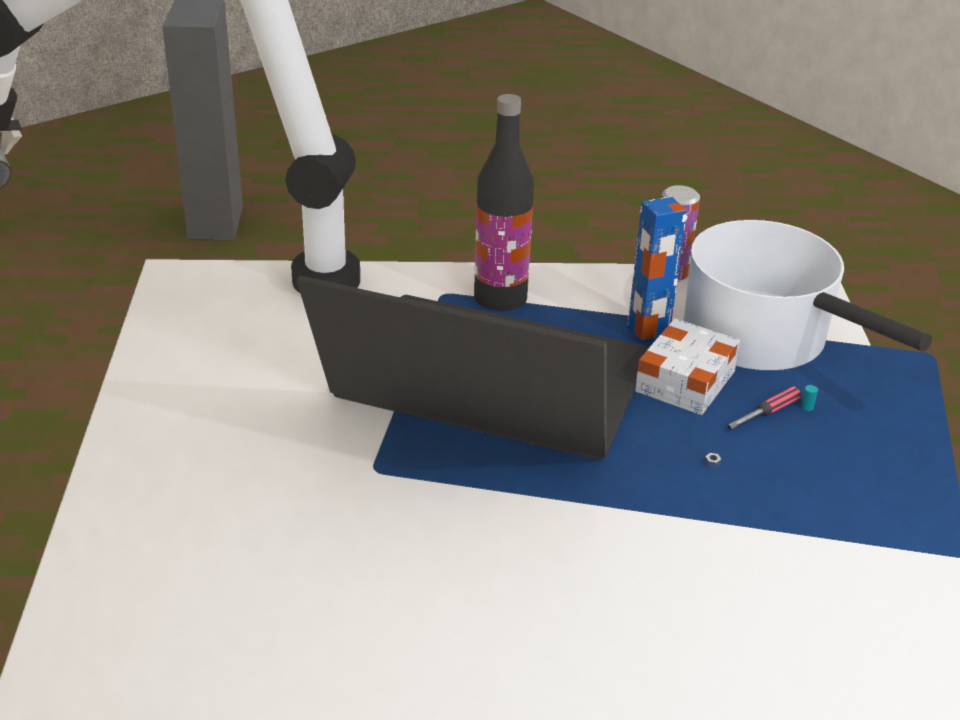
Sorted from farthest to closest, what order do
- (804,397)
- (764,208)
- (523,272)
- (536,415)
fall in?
(764,208) → (523,272) → (804,397) → (536,415)

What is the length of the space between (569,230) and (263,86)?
4.615ft

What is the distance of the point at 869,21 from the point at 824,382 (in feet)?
9.053

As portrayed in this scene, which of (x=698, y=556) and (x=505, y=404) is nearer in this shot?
(x=698, y=556)

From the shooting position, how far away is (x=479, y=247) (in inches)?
69.35

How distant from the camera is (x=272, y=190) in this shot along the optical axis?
3.933 metres

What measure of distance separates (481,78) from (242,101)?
86.0 cm

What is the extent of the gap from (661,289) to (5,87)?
924 mm

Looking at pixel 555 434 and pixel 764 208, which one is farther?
pixel 764 208

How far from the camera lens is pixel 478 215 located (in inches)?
68.45

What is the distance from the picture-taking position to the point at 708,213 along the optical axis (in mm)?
3893

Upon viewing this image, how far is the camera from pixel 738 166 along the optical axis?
13.623 ft

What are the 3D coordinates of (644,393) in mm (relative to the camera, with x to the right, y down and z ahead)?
(210, 43, 1650)

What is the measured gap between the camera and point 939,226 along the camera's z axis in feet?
12.692

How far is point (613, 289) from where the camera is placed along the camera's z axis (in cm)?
185.6

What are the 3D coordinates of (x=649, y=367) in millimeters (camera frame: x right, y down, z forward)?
(213, 9, 1625)

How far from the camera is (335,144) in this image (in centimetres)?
173.7

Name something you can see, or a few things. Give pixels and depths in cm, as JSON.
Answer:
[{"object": "pot", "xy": [777, 273], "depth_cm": 183.0}]
